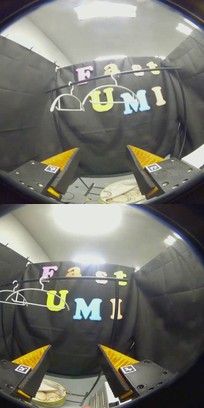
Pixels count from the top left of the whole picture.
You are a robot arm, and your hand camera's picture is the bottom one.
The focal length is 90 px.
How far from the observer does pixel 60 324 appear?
3.197 feet

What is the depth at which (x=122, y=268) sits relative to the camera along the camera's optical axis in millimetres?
1294

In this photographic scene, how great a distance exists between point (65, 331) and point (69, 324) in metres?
0.114

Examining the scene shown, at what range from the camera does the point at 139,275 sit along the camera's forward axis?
1130 millimetres

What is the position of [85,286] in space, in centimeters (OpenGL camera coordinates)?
(-20.2, 28.0, -112.0)

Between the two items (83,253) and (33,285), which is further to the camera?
(83,253)

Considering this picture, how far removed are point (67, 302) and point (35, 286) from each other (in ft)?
1.786

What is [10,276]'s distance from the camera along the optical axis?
65.6 centimetres

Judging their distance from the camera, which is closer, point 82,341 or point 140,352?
point 140,352

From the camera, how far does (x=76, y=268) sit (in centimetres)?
114.6

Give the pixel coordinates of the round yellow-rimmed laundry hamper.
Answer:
(60,394)

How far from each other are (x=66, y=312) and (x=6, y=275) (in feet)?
3.247

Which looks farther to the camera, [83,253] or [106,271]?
[83,253]

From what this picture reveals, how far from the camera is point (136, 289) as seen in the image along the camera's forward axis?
1197mm

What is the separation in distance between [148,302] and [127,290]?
0.365 metres

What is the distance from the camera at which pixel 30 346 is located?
811mm

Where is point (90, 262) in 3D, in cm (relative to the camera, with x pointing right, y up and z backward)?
(-13.3, 73.9, -121.4)

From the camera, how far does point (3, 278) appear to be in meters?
0.545
